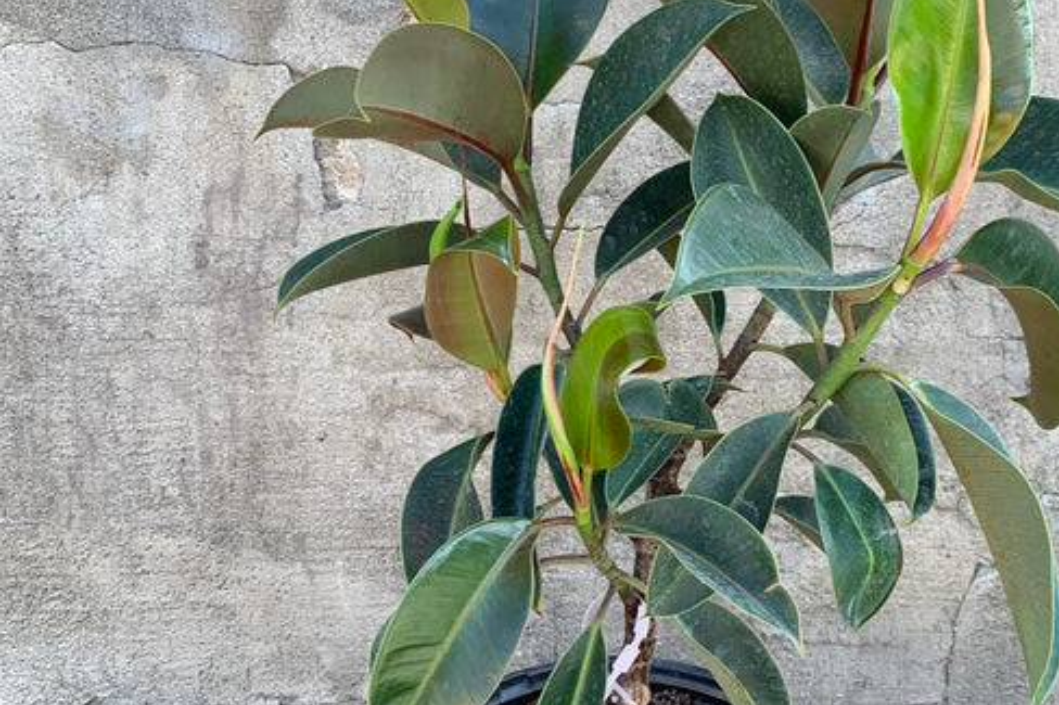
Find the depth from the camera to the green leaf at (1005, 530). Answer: Approximately 100.8 centimetres
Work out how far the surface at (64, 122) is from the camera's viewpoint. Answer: Approximately 146.3 centimetres
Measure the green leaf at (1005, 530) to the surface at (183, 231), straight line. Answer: Approximately 74.5 centimetres
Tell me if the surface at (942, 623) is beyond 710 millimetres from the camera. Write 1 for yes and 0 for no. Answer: 1
